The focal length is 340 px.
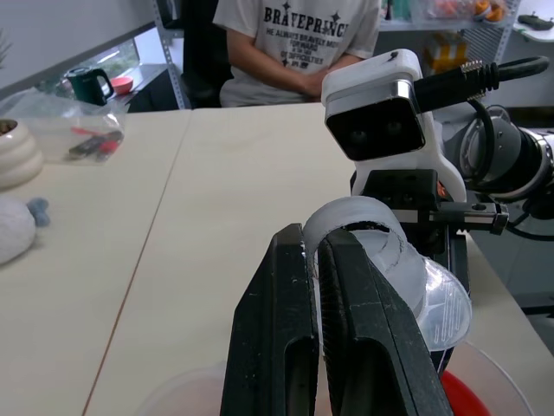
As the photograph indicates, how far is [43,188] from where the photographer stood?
490 mm

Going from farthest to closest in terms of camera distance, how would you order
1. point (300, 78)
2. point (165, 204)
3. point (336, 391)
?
1. point (300, 78)
2. point (165, 204)
3. point (336, 391)

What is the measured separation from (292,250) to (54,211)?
1.556 feet

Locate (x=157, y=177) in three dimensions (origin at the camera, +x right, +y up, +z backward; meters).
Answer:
(-0.177, 0.050, -0.507)

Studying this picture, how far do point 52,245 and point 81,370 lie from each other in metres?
0.178

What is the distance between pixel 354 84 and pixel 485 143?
0.473 ft

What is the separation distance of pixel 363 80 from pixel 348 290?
113 mm

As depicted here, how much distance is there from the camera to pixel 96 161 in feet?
1.772

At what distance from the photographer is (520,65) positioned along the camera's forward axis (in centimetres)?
14.0

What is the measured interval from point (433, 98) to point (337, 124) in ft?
0.140

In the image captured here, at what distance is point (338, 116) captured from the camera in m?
0.158

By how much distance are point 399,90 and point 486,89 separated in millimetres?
37

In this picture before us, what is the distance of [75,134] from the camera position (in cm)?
56.9

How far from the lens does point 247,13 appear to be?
93.7cm

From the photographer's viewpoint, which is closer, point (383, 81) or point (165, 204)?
point (383, 81)

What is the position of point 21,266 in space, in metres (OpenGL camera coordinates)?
(-0.281, -0.061, -0.373)

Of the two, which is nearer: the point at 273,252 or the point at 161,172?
the point at 273,252

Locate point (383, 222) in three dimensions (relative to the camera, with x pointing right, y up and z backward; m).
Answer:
(0.032, -0.003, -0.102)

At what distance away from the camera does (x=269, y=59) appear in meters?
1.005

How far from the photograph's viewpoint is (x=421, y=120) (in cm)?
15.6

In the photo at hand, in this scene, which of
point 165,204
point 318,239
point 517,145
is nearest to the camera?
point 318,239

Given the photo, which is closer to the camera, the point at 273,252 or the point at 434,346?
the point at 273,252

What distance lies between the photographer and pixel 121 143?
0.592 metres
